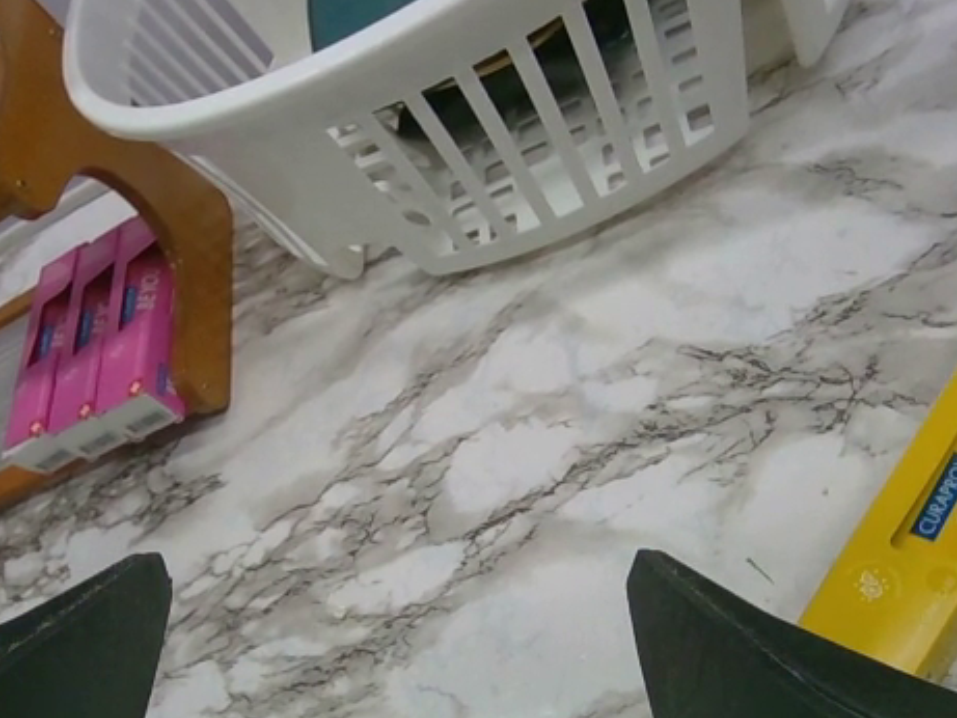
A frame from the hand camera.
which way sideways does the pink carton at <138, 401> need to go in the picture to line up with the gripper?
right

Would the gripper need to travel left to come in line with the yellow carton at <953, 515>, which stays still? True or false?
false

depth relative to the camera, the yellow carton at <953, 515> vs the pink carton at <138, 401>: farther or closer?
closer

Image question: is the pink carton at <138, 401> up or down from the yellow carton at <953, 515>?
up

